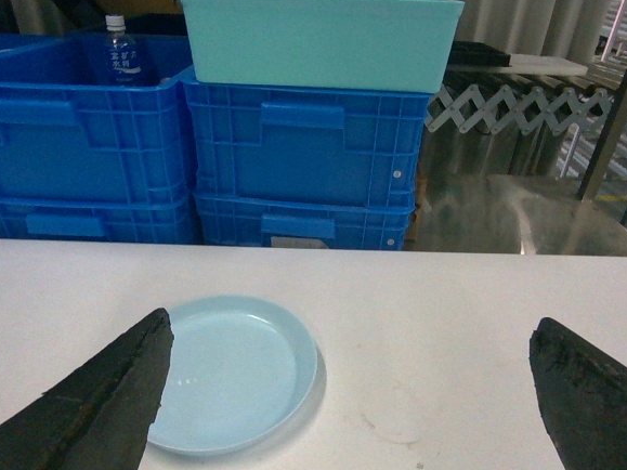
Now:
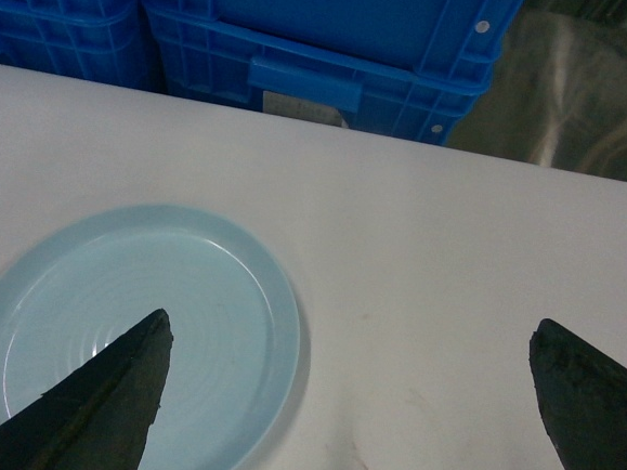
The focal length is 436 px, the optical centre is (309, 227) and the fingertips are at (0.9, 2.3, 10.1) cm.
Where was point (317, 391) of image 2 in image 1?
[333, 388]
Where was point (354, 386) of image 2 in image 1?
[358, 383]
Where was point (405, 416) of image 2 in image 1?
[394, 395]
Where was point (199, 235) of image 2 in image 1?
[242, 314]
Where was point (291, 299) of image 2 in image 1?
[308, 338]
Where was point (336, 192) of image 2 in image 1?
[329, 283]
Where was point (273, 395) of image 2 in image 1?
[303, 390]
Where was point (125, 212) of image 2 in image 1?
[194, 305]
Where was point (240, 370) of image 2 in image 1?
[279, 382]
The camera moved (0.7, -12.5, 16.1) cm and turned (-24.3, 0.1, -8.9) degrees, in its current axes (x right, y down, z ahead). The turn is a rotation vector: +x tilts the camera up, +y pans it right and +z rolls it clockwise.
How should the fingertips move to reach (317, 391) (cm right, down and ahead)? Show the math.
Match in image 1: (333, 388)
Lens distortion: small
With the camera's turn undone = (333, 388) rotated by (24.3, -0.1, 8.9) degrees = (321, 199)
Shift in y = 199 - 391 = -192 px
Pixels from centre = 199 - 227 = -28 px
Depth = (focal length * move down - pixels from centre * move ahead) / shift = (436 * (-12.5) - (-28) * 16.1) / (-192) = (-5450 - (-450.8)) / (-192) = -4999.2 / (-192) = 26.0 cm
Right of the camera = (x - centre x) * depth / focal length = (317 - 309) * 26.0 / 436 = 0.5 cm
Down from the camera = (y - centre y) * depth / focal length = (391 - 227) * 26.0 / 436 = 9.8 cm
From the fingertips = (right, down, depth) - fingertips = (0.5, 9.8, 26.0) - (0.9, 2.3, 10.1) = (-0.4, 7.5, 15.9) cm
Would closing now pinch that exact spot? no
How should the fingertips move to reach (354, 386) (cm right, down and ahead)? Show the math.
Match in image 1: (358, 383)
Lens distortion: small
With the camera's turn undone = (358, 383) rotated by (24.3, -0.1, 8.9) degrees = (345, 198)
Shift in y = 198 - 386 = -188 px
Pixels from centre = 198 - 227 = -29 px
Depth = (focal length * move down - pixels from centre * move ahead) / shift = (436 * (-12.5) - (-29) * 16.1) / (-188) = (-5450 - (-466.9)) / (-188) = -4983.1 / (-188) = 26.5 cm
Right of the camera = (x - centre x) * depth / focal length = (354 - 309) * 26.5 / 436 = 2.7 cm
Down from the camera = (y - centre y) * depth / focal length = (386 - 227) * 26.5 / 436 = 9.7 cm
From the fingertips = (right, down, depth) - fingertips = (2.7, 9.7, 26.5) - (0.9, 2.3, 10.1) = (1.8, 7.4, 16.4) cm
Would closing now pinch that exact spot? no
